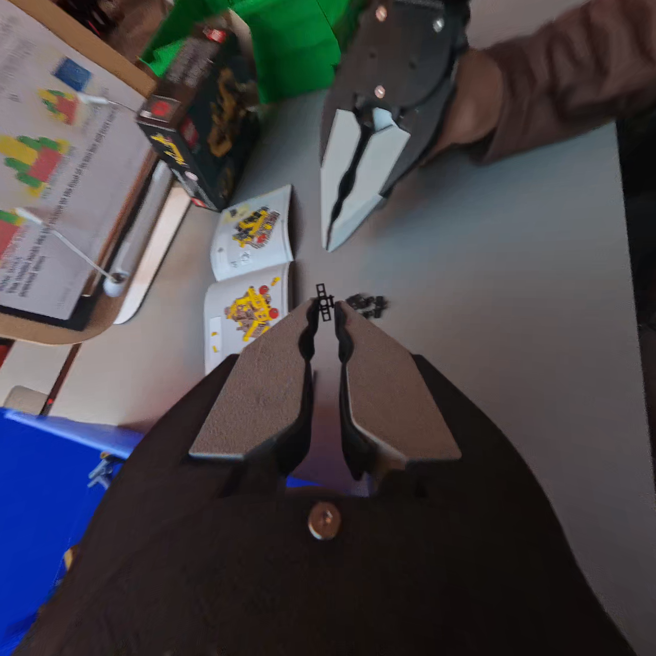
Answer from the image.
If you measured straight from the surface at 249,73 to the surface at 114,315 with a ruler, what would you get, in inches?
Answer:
Approx. 12.5 in
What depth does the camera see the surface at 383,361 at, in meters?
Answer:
Approx. 0.091 m
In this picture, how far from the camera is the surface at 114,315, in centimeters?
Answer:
Approx. 29.0 cm
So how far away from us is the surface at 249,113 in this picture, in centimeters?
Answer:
Approx. 36.0 cm
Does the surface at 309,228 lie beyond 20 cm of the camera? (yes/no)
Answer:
Yes
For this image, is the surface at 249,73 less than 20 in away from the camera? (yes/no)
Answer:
Yes
